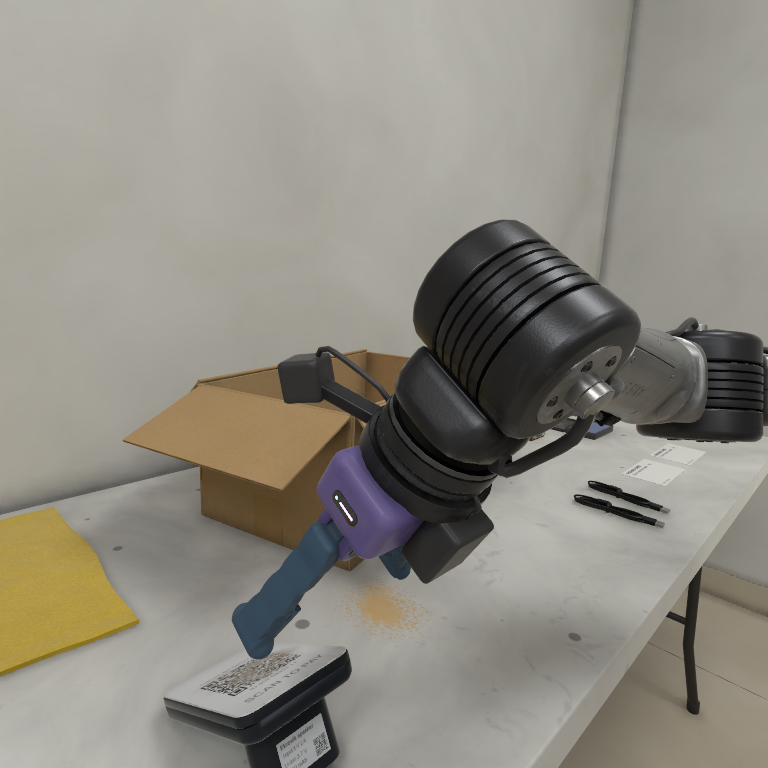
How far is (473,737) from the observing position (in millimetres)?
398

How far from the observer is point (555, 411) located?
205 mm

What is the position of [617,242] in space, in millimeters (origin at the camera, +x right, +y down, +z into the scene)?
(889, -539, 1972)

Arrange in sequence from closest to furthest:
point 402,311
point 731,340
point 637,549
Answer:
point 731,340, point 637,549, point 402,311

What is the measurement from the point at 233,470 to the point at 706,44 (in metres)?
2.080

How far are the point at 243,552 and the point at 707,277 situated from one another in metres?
1.812

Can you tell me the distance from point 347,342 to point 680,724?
1.282 m

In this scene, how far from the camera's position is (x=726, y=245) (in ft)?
5.684

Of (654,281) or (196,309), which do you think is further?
(654,281)

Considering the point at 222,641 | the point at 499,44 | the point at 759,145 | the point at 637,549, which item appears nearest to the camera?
the point at 222,641

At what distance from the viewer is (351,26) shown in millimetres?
1001

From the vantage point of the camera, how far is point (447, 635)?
0.510 metres

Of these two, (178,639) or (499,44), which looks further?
(499,44)

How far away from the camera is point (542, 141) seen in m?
1.566

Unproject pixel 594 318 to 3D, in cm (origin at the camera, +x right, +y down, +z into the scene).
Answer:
(7.1, -2.2, 17.5)

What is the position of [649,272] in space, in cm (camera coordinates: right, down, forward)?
(97.8, -41.1, 190.7)

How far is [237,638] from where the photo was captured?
1.617 feet

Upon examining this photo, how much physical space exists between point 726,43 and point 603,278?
0.810 meters

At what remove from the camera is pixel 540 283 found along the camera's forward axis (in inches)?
7.32

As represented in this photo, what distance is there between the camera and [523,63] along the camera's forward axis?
1427 mm

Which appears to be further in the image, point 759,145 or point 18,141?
point 759,145

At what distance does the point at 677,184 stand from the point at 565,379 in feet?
6.607

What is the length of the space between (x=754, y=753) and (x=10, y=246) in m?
1.833
